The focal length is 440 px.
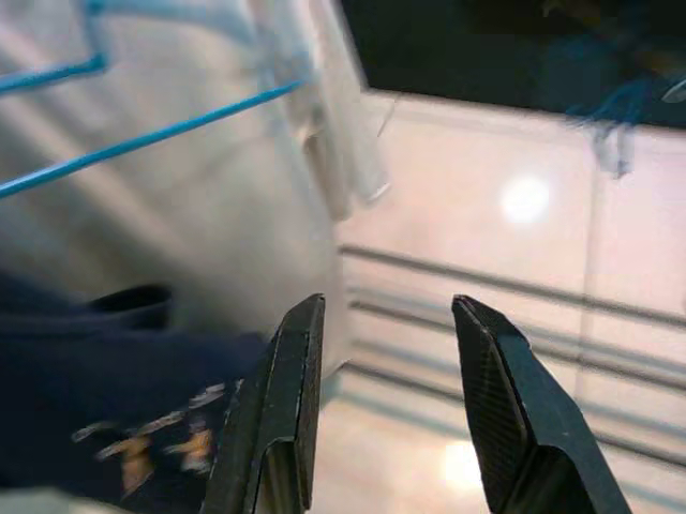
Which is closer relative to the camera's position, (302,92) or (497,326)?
(497,326)

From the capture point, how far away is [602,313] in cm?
78.0

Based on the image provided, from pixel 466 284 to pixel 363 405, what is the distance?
0.30m

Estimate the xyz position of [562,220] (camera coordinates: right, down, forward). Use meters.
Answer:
(0.448, -0.064, 0.888)

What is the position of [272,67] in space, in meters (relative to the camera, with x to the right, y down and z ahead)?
(-0.065, -0.166, 0.391)

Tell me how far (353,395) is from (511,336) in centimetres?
73.2

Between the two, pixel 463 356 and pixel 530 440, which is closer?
pixel 530 440

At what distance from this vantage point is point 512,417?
72 millimetres

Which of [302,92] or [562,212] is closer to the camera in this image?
[302,92]

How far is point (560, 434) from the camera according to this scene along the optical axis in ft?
0.22

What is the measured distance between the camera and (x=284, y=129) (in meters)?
0.42

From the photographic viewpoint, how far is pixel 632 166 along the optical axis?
0.93m

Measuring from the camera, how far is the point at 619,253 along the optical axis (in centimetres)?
83.5

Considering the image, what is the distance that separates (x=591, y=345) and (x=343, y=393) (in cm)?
44.3

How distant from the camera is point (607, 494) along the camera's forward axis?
6.2 centimetres

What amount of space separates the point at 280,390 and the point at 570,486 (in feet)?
0.15

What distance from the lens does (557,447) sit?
6.5 centimetres
